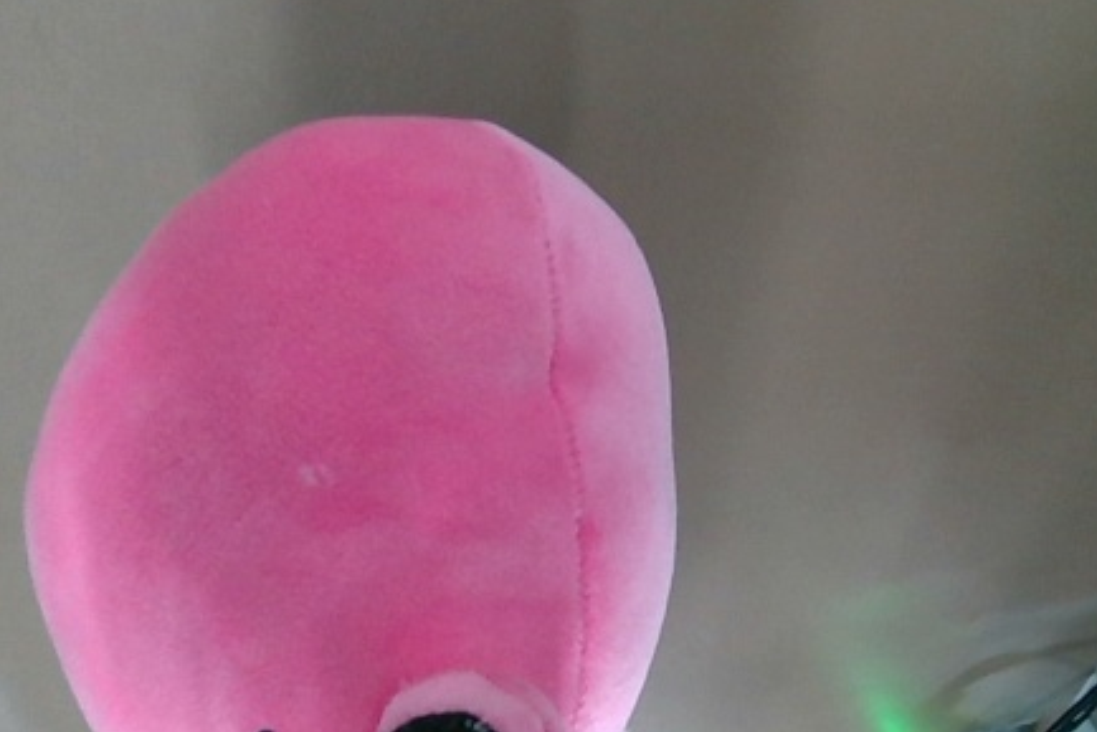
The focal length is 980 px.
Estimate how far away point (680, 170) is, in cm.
54.2
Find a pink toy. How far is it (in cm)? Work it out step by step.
Location: (353, 497)
Opposite edges: (52, 631), (666, 386)
Apparent span = √((666 − 52)² + (631 − 386)²) = 661 px
Physical span ≈ 13.2 cm
Depth = focal length × physical span ÷ apparent span = 980 × 13.2 ÷ 661 = 19.6 cm
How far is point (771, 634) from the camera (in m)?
0.893
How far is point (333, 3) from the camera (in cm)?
44.2
